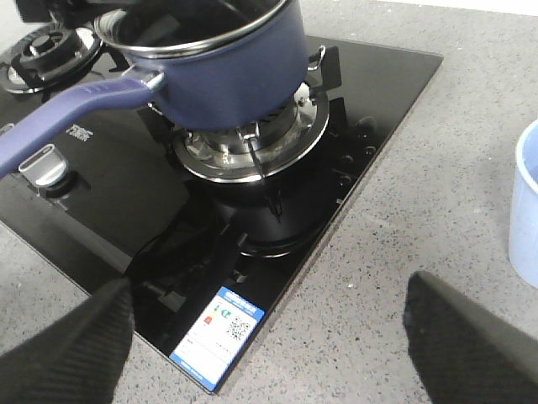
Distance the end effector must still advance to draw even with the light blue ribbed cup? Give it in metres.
About 0.124 metres.
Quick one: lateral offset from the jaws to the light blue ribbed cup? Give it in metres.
0.150 metres right.
